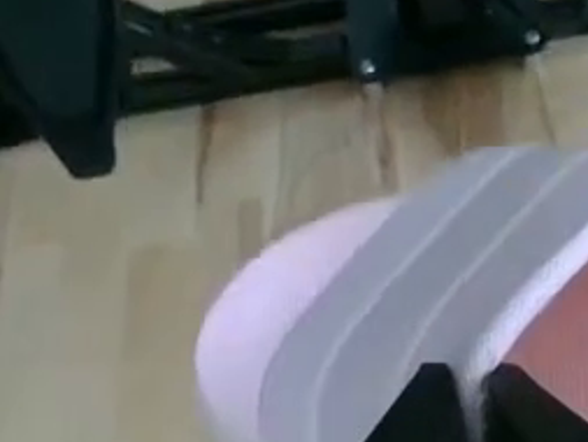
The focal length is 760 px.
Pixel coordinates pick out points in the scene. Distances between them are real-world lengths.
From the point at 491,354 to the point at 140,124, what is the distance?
1.585ft

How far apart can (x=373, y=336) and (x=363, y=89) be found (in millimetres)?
406

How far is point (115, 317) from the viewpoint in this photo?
0.482 metres

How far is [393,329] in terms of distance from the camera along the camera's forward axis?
0.125 m

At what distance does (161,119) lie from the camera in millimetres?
554

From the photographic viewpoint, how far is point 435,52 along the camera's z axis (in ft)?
1.594

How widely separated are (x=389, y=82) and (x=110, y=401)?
27.1cm

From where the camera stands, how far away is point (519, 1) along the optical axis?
0.468 metres

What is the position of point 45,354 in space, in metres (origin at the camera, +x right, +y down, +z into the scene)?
(-0.150, 0.083, 0.482)

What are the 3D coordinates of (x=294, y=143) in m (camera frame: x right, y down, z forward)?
(0.002, -0.051, 0.511)

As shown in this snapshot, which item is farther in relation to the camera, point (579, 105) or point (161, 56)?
point (161, 56)

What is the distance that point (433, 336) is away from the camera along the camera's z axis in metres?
0.115

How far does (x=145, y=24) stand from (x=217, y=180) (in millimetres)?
109

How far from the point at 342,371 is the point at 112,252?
1.304ft

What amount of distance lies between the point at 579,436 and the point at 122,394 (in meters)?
0.406

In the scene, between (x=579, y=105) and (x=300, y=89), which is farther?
(x=300, y=89)

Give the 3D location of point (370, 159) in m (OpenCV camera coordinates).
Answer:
(0.051, -0.040, 0.487)

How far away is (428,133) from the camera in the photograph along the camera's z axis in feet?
1.591

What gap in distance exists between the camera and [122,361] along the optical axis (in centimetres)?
46.4

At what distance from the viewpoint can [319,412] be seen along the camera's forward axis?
128 mm
